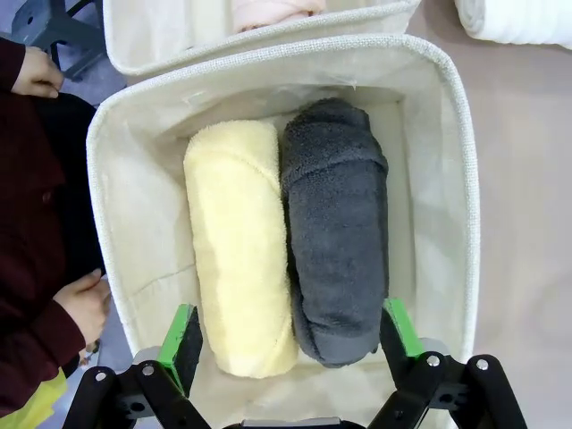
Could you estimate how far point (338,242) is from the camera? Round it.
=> 22 cm
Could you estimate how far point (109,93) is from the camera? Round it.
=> 108 cm
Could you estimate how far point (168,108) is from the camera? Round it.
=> 20 cm
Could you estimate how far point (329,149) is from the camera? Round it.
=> 22 cm
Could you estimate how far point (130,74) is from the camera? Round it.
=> 19 cm
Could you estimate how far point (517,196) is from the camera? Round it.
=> 26 cm
